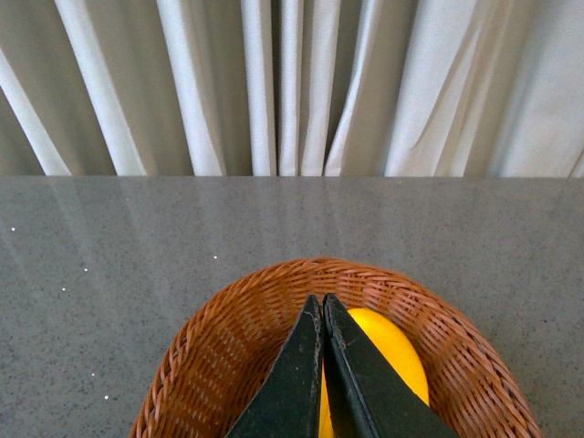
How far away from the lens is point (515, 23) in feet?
1.53

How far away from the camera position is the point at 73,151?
60.2 cm

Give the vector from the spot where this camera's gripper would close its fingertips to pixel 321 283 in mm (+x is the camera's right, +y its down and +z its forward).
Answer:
(19, 31, 225)

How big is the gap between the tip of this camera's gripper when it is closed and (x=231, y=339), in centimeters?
22.0

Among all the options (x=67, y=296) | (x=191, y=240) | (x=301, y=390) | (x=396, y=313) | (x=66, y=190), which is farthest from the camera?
(x=66, y=190)

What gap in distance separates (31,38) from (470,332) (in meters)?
0.65

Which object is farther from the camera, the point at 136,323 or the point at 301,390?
the point at 136,323

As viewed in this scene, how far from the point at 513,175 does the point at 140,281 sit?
1.878ft

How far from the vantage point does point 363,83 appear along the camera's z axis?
19.34 inches

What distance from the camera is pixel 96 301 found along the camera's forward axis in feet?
1.26

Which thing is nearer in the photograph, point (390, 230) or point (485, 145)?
point (390, 230)

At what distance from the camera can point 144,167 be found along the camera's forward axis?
23.38 inches

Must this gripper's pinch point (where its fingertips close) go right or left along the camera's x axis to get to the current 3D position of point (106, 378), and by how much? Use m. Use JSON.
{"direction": "left", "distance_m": 0.170}

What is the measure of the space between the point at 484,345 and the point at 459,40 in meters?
0.36

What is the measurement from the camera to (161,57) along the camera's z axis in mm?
531

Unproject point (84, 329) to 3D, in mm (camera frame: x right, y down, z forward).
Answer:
(-204, 105, 355)

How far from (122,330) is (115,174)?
382 mm

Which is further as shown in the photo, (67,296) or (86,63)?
(86,63)

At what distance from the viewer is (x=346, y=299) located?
32.6 cm

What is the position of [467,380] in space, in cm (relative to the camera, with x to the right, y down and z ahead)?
(12.4, 11.2, 25.5)

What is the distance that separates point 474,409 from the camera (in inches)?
9.60

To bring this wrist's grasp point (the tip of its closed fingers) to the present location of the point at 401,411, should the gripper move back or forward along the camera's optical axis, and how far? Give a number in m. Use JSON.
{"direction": "back", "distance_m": 0.040}

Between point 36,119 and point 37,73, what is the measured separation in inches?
2.59

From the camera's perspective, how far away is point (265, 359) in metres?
0.31

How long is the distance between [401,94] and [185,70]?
30.2 cm

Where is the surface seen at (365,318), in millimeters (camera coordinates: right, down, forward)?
(60, 78, 296)

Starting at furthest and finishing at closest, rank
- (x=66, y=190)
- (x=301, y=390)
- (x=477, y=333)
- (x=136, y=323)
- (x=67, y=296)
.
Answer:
1. (x=66, y=190)
2. (x=67, y=296)
3. (x=136, y=323)
4. (x=477, y=333)
5. (x=301, y=390)
